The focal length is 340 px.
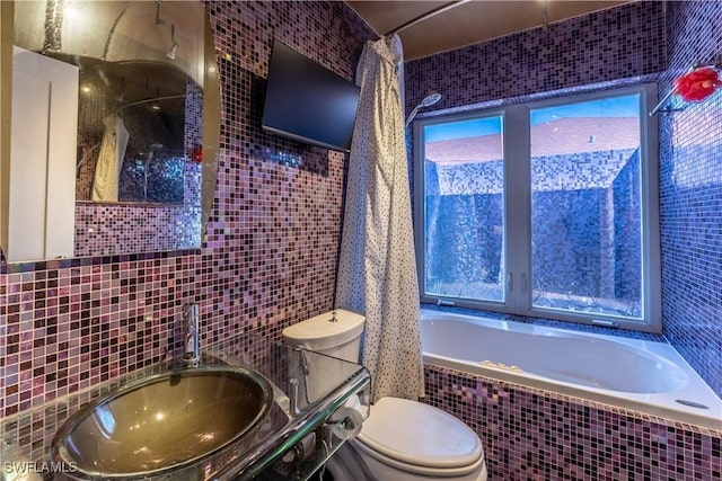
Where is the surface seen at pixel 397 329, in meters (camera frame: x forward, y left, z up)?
(1.81, -0.19, -0.47)

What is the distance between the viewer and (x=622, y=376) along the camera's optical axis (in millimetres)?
1956

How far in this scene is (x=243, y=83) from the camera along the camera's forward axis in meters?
1.38

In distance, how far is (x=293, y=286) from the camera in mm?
1642

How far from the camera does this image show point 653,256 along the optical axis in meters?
2.11

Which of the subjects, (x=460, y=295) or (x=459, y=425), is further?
(x=460, y=295)

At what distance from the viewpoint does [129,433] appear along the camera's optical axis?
86 cm

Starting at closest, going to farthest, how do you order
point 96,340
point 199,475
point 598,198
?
point 199,475
point 96,340
point 598,198

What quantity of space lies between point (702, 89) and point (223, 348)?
6.83 ft

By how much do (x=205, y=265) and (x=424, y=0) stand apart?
190 centimetres

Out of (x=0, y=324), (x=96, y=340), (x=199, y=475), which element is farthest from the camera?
(x=96, y=340)

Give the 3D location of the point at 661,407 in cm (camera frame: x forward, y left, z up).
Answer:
(135, -118, -66)

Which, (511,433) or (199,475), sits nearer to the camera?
(199,475)

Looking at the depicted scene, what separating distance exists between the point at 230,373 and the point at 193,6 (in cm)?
124

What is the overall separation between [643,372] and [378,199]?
1.71m

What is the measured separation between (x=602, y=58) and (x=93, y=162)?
8.72ft

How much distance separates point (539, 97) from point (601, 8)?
1.81 feet

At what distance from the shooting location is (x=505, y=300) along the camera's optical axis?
256cm

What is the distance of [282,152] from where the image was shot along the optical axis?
1.57m

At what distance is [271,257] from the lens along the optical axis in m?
1.52

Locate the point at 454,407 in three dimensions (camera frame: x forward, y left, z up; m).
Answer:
(1.76, -0.48, -0.86)

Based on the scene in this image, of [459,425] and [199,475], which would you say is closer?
[199,475]

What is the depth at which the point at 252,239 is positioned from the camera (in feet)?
4.67
